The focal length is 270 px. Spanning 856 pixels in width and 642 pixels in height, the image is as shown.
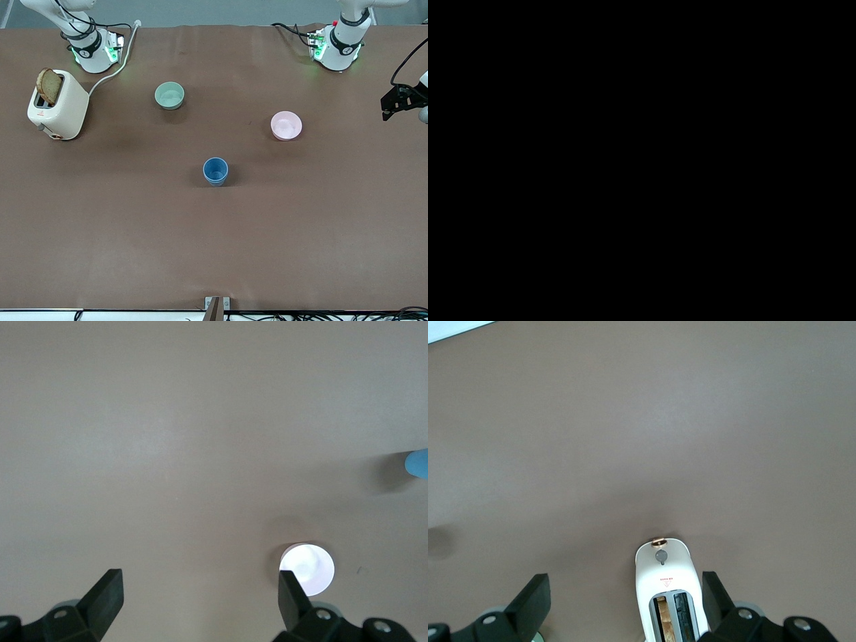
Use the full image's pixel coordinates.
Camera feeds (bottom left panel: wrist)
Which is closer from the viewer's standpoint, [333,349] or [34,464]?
[333,349]

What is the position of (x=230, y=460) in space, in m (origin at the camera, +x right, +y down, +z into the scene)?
(0.037, -0.046, 0.591)

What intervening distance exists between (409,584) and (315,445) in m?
0.39

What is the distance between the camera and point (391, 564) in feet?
1.96

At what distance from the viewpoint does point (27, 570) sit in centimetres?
64.9

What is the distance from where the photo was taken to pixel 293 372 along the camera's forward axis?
0.56 metres

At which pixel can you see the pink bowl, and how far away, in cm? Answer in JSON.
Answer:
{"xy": [307, 568], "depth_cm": 60.1}

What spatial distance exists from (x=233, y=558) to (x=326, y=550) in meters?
0.21

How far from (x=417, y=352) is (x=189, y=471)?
0.54 m

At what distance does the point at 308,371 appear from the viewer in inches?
22.01

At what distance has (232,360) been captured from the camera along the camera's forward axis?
1.856 ft

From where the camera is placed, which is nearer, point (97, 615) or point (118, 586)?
point (97, 615)

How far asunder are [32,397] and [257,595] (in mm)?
691

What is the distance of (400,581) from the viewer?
60.1cm

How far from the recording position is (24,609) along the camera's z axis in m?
0.66

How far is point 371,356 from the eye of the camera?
0.55 m

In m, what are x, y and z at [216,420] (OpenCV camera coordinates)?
(0.006, -0.134, 0.582)

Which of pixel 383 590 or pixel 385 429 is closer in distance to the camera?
pixel 385 429
